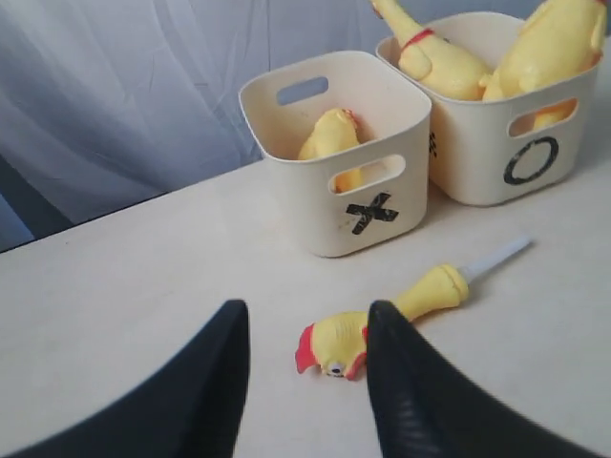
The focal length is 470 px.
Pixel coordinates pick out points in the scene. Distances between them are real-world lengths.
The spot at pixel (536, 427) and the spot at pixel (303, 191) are 40 centimeters apart.
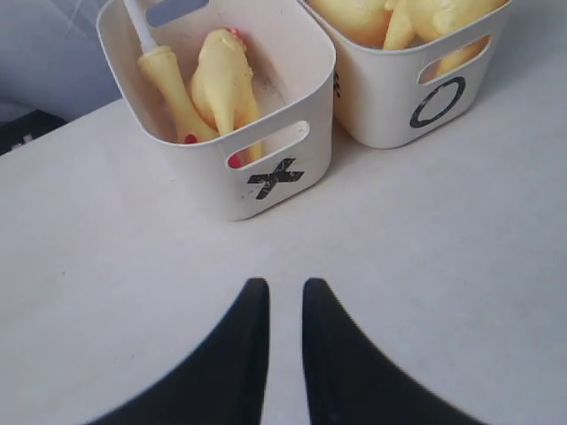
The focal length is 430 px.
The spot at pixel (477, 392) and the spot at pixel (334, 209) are 20 centimeters apart.
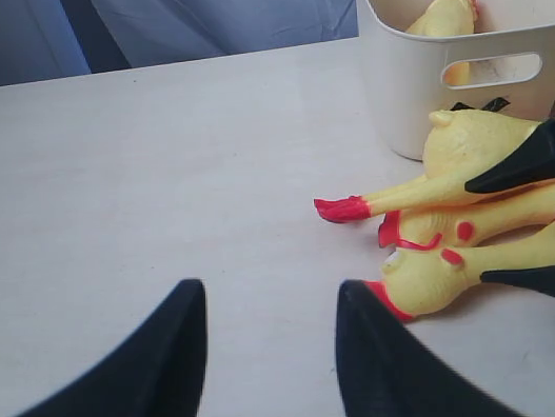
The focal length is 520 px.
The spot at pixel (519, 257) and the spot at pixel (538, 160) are 10 centimeters apart.
